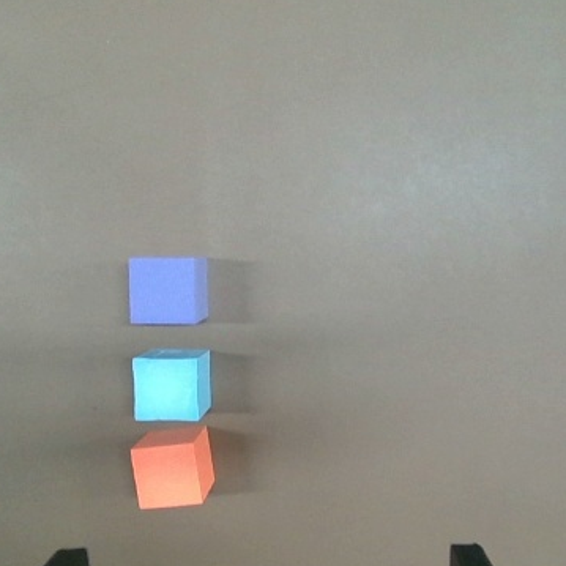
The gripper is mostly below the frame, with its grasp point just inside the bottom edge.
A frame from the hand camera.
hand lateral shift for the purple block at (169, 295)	12 cm left
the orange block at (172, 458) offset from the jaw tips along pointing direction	42 cm
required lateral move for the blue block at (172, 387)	left
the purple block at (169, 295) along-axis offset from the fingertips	41 cm
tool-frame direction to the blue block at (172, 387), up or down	down
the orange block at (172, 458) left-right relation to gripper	left
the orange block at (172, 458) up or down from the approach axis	down
